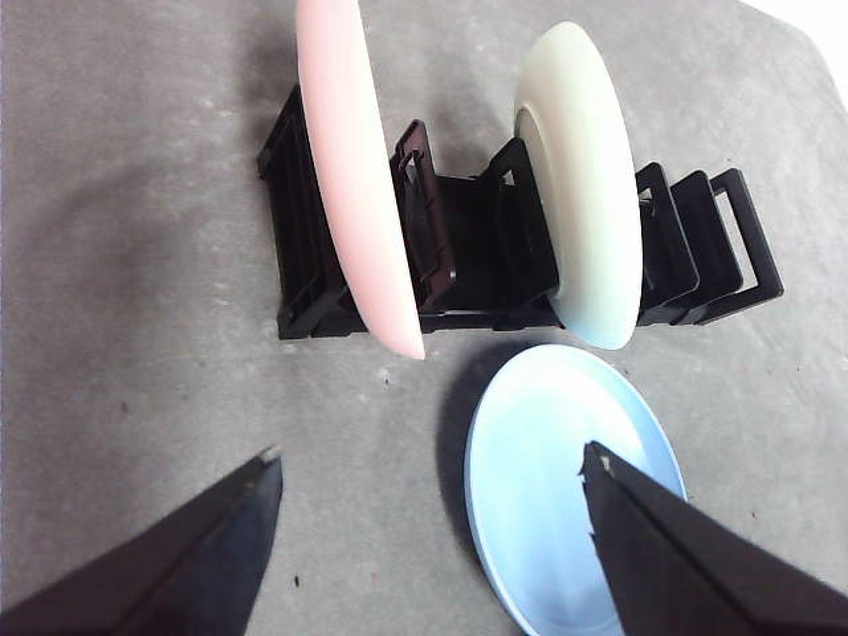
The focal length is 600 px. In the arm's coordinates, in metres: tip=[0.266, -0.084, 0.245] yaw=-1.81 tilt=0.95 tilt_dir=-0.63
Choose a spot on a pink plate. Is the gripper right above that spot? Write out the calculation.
Pink plate: at (346, 172)
Where the gripper would land: (225, 569)
Error right in the image ~ -0.007 m (as if seen from straight overhead; perspective puts the point's pixel right of the landing spot)
Error up in the image ~ 0.121 m
Image right, in the arm's axes = (cos(yaw), sin(yaw)) = (cos(-1.81), sin(-1.81)) = (-0.237, -0.972)
Image up, in the arm's axes = (-sin(yaw), cos(yaw)) = (0.972, -0.237)
Move = error right * image right + error up * image up = -0.007 * (-0.237, -0.972) + 0.121 * (0.972, -0.237) = (0.119, -0.022) m
New position = tip + move = (0.266, -0.084) + (0.119, -0.022) = (0.385, -0.106) m
Distance to move = sqrt(0.119**2 + (-0.022)**2) = 0.121 m
Lined up (within 0.02 m)? 0.121 >= 0.02, so no
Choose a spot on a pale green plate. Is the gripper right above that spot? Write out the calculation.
Pale green plate: at (583, 184)
Where the gripper would land: (225, 569)
Error right in the image ~ 0.118 m
Error up in the image ~ 0.170 m
Image right, in the arm's axes = (cos(yaw), sin(yaw)) = (cos(-1.81), sin(-1.81)) = (-0.237, -0.972)
Image up, in the arm's axes = (-sin(yaw), cos(yaw)) = (0.972, -0.237)
Move = error right * image right + error up * image up = 0.118 * (-0.237, -0.972) + 0.170 * (0.972, -0.237) = (0.137, -0.155) m
New position = tip + move = (0.266, -0.084) + (0.137, -0.155) = (0.403, -0.239) m
Distance to move = sqrt(0.137**2 + (-0.155)**2) = 0.207 m
Lined up (within 0.02 m)? 0.207 >= 0.02, so no
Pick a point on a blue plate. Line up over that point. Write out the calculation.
Blue plate: at (563, 490)
Where the gripper would land: (225, 569)
Error right in the image ~ 0.214 m
Error up in the image ~ 0.058 m
Image right, in the arm's axes = (cos(yaw), sin(yaw)) = (cos(-1.81), sin(-1.81)) = (-0.237, -0.972)
Image up, in the arm's axes = (-sin(yaw), cos(yaw)) = (0.972, -0.237)
Move = error right * image right + error up * image up = 0.214 * (-0.237, -0.972) + 0.058 * (0.972, -0.237) = (0.006, -0.222) m
New position = tip + move = (0.266, -0.084) + (0.006, -0.222) = (0.272, -0.306) m
Distance to move = sqrt(0.006**2 + (-0.222)**2) = 0.222 m
Lined up before moving (within 0.02 m)? 0.222 >= 0.02, so no
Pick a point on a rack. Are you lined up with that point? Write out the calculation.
Rack: at (465, 237)
Where the gripper would land: (225, 569)
Error right in the image ~ 0.127 m
Error up in the image ~ 0.225 m
Image right, in the arm's axes = (cos(yaw), sin(yaw)) = (cos(-1.81), sin(-1.81)) = (-0.237, -0.972)
Image up, in the arm's axes = (-sin(yaw), cos(yaw)) = (0.972, -0.237)
Move = error right * image right + error up * image up = 0.127 * (-0.237, -0.972) + 0.225 * (0.972, -0.237) = (0.189, -0.177) m
New position = tip + move = (0.266, -0.084) + (0.189, -0.177) = (0.455, -0.261) m
Distance to move = sqrt(0.189**2 + (-0.177)**2) = 0.259 m
Lined up (within 0.02 m)? 0.259 >= 0.02, so no
